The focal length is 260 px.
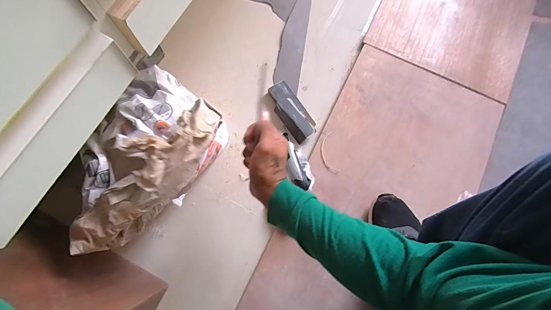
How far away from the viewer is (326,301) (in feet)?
1.884

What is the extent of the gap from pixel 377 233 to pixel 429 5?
0.776 metres

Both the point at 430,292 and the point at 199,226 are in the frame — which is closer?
the point at 430,292

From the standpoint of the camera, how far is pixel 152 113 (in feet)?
1.358

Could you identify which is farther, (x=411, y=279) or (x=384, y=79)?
(x=384, y=79)

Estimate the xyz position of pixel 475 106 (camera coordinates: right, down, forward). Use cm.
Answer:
(53.3, -12.9, 70.0)

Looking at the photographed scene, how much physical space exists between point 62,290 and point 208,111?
12.84 inches

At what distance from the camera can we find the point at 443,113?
2.266 ft

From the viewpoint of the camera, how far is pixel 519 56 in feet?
2.516

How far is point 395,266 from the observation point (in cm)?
31.4

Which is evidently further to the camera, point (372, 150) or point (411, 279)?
point (372, 150)

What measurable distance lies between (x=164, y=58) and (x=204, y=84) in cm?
13.3

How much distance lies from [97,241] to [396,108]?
0.701m

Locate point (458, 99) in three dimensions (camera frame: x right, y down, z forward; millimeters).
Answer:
(487, -147, 698)

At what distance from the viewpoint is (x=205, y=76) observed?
72.2 centimetres

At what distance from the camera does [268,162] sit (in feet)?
1.290

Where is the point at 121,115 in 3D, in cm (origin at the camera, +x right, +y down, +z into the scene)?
(-24.5, -6.4, 41.9)

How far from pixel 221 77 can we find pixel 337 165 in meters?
0.393

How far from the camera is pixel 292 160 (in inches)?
25.01

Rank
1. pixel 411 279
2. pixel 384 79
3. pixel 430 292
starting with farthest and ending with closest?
pixel 384 79 → pixel 411 279 → pixel 430 292

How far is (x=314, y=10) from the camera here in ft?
2.556

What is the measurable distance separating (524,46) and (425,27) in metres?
0.295

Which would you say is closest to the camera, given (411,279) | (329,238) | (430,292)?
(430,292)
